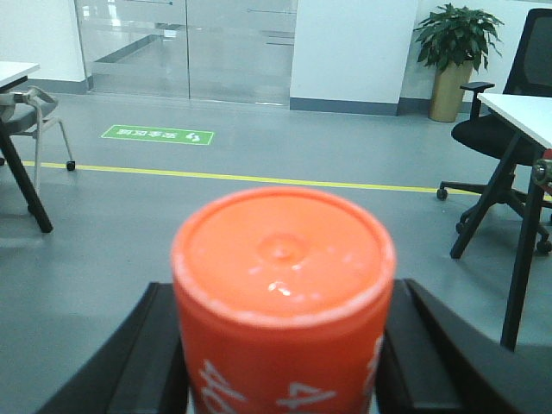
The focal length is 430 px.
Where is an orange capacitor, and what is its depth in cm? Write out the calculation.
Position in the image: (283, 293)
Opposite edges: (176, 300), (390, 300)
Span in pixels = 390 - 176 = 214 px
Physical span ≈ 3.9 cm
Distance from the camera = focal length × physical span / span in pixels = 430 × 3.9 / 214 = 7.8 cm
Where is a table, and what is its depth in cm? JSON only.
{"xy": [517, 128], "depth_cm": 140.9}
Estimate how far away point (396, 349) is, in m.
0.082
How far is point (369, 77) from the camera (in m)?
3.791
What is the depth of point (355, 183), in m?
2.592
